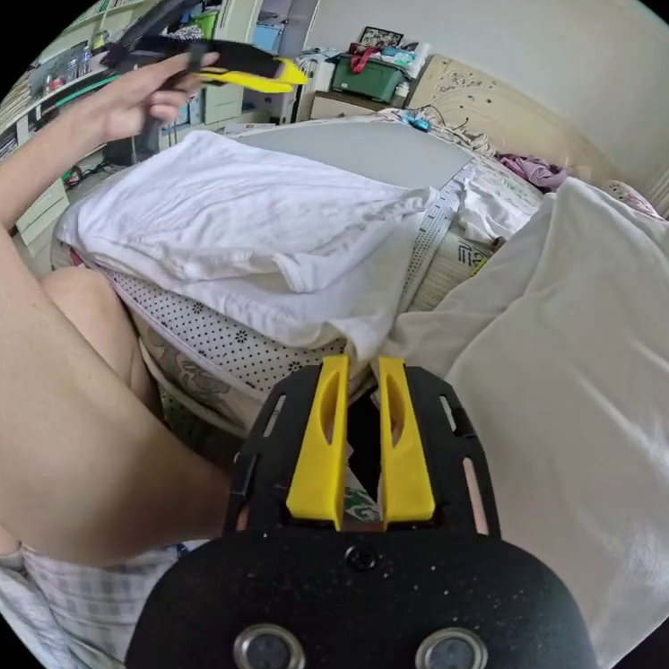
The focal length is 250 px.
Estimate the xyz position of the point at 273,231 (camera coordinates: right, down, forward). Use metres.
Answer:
(-0.076, -0.125, 0.297)

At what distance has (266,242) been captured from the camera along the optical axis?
0.284 meters

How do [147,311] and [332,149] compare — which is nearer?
[147,311]

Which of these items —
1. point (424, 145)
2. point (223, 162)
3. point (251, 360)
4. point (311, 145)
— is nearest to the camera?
point (251, 360)

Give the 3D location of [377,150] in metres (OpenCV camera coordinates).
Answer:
(0.107, -0.534, 0.628)

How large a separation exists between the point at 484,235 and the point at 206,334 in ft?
1.510

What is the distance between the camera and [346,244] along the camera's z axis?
287 millimetres

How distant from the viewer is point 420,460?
2.54 inches

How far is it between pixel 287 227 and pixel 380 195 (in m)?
0.186

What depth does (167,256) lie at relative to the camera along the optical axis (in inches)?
9.65

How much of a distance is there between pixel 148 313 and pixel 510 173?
76.79 inches

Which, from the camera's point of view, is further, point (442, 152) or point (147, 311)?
point (442, 152)

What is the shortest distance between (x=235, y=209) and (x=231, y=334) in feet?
0.634

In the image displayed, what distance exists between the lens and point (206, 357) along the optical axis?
0.687 ft

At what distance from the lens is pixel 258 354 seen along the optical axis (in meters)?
0.213

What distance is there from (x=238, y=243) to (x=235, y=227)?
0.034 metres

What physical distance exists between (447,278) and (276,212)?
9.78 inches

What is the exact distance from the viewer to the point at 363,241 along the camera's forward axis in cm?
29.3

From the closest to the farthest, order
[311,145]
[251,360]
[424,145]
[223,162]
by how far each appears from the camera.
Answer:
[251,360] → [223,162] → [311,145] → [424,145]

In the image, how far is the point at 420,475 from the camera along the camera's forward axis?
0.197 feet

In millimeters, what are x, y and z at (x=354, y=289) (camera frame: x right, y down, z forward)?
(21, -48, 268)

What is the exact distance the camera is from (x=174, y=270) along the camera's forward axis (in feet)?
0.786

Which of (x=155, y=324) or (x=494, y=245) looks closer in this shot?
(x=155, y=324)
